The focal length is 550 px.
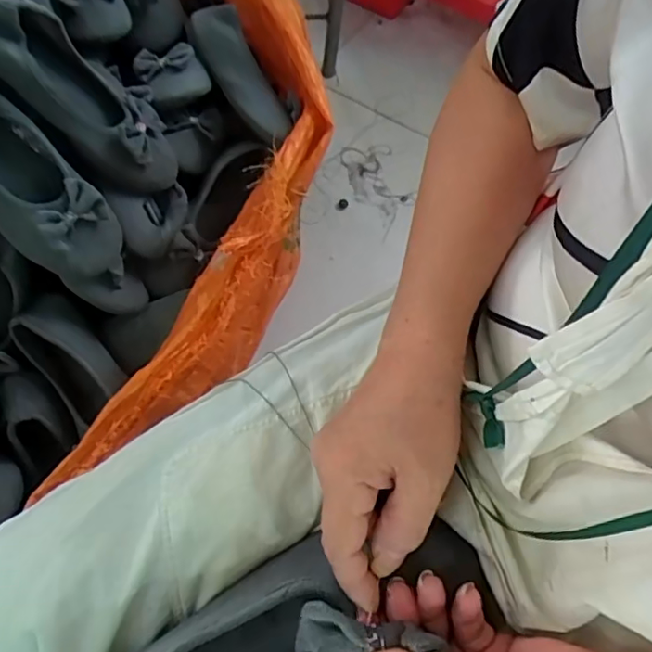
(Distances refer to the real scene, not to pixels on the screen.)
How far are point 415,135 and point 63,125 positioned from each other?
0.73 meters

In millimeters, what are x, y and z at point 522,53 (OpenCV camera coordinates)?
(104, -145, 300)

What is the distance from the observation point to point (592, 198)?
0.22 metres

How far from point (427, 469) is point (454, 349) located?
0.211ft

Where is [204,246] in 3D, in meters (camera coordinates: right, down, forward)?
(-0.147, -0.096, 0.663)

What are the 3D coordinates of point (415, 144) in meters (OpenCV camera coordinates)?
(0.174, -0.354, 1.091)

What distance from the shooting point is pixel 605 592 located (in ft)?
0.75

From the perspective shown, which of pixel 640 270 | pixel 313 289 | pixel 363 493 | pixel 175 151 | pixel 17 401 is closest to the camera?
pixel 640 270

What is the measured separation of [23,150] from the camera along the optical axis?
0.57 meters

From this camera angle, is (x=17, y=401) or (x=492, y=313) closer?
(x=492, y=313)

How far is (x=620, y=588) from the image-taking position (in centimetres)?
22.2

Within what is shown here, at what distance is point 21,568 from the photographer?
306 millimetres

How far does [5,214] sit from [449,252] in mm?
445

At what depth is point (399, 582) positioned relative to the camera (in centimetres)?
29.5

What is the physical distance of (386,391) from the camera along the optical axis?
0.29 meters

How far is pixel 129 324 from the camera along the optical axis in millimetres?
643

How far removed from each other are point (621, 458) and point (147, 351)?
54.2 cm

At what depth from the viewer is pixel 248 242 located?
550 mm

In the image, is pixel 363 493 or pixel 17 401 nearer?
pixel 363 493

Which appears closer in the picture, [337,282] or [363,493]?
[363,493]

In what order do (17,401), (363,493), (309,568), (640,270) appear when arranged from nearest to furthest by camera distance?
1. (640,270)
2. (363,493)
3. (309,568)
4. (17,401)

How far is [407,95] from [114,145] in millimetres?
734

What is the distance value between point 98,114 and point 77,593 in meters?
0.48
